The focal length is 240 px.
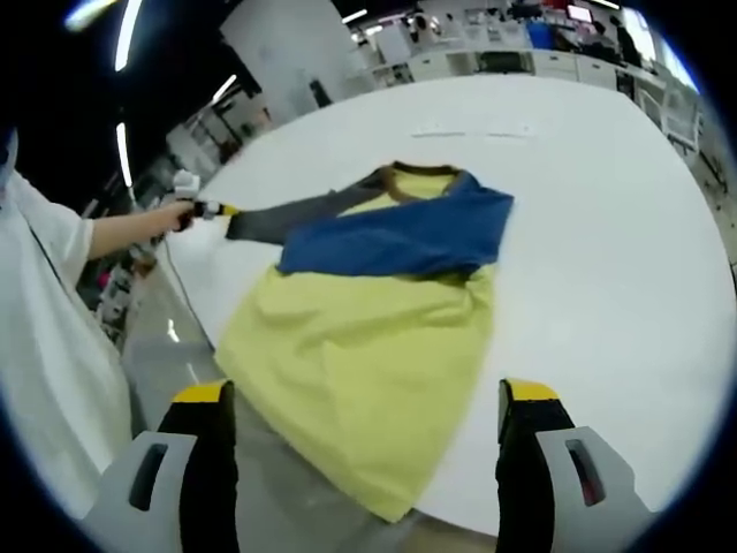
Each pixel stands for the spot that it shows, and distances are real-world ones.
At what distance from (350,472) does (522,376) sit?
0.571ft

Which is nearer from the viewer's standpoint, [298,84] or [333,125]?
[333,125]

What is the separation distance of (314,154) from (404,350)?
64.6 cm

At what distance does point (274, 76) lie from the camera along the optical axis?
2.12 meters

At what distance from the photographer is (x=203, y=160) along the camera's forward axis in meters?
4.20

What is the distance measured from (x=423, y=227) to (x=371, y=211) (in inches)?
3.56

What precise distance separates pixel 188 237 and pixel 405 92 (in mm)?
1081

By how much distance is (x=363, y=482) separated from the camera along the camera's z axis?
15.9cm

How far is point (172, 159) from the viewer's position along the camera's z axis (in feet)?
12.18

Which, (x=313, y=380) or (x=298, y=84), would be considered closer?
(x=313, y=380)

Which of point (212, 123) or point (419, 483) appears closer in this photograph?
point (419, 483)

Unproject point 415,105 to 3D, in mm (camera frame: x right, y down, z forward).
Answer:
(156, -534, 616)

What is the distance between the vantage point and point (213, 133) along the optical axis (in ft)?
13.02

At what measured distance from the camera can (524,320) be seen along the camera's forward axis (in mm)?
192

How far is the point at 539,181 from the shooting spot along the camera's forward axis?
0.27 metres

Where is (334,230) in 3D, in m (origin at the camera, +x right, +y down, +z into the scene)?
(-0.046, -0.069, 0.361)

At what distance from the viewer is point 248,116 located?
3.97 m

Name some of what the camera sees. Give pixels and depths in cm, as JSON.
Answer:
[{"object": "yellow garment", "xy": [363, 357], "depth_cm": 23.9}]
